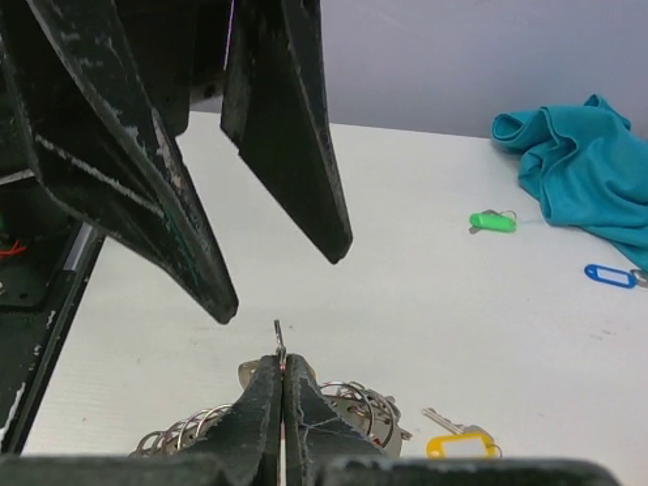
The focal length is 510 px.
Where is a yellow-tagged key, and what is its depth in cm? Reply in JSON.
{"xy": [472, 443], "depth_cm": 35.7}
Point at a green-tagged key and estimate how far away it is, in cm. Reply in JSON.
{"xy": [481, 220], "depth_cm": 53.5}
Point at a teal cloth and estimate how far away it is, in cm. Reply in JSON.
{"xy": [635, 191], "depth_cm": 53.7}
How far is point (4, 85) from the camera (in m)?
0.349
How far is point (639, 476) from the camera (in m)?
0.353
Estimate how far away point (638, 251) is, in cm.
51.4
